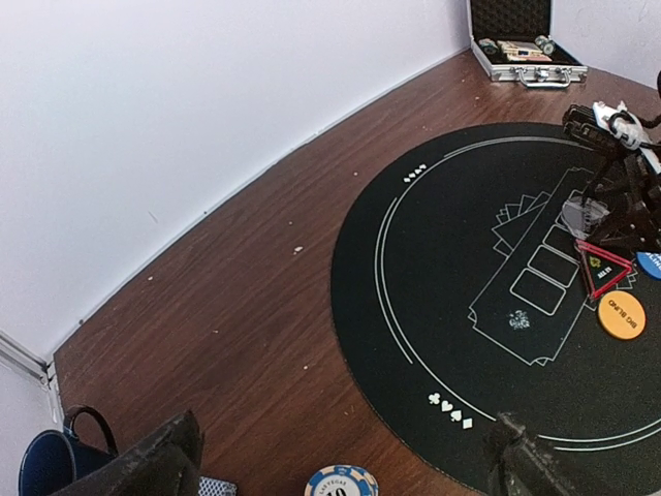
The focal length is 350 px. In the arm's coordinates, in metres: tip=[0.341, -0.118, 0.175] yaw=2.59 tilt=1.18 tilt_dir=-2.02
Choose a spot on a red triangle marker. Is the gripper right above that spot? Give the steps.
Red triangle marker: at (604, 269)
Spot straight below the gripper: (400, 485)
Offset right in the image ≈ 0.217 m
Offset up in the image ≈ 0.150 m
Image right, in the arm's axes = (cos(yaw), sin(yaw)) = (cos(2.59), sin(2.59)) = (-0.852, 0.524)
Image up, in the arm's axes = (-sin(yaw), cos(yaw)) = (-0.524, -0.852)
Move = offset right * image right + offset up * image up = 0.217 * (-0.852, 0.524) + 0.150 * (-0.524, -0.852) = (-0.263, -0.014) m
Goal = tip + move = (0.341, -0.118) + (-0.263, -0.014) = (0.078, -0.132) m
Distance to move = sqrt((-0.263)^2 + (-0.014)^2) = 0.263 m
Lined up (within 0.02 m)? 0.263 >= 0.02, so no
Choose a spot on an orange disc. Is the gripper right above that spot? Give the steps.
Orange disc: at (621, 312)
Spot straight below the gripper: (400, 485)
Offset right in the image ≈ 0.211 m
Offset up in the image ≈ 0.102 m
Image right, in the arm's axes = (cos(yaw), sin(yaw)) = (cos(2.59), sin(2.59)) = (-0.852, 0.524)
Image up, in the arm's axes = (-sin(yaw), cos(yaw)) = (-0.524, -0.852)
Move = offset right * image right + offset up * image up = 0.211 * (-0.852, 0.524) + 0.102 * (-0.524, -0.852) = (-0.233, 0.024) m
Goal = tip + move = (0.341, -0.118) + (-0.233, 0.024) = (0.108, -0.094) m
Distance to move = sqrt((-0.233)^2 + 0.024^2) = 0.234 m
Lined up (within 0.02 m)? 0.234 >= 0.02, so no
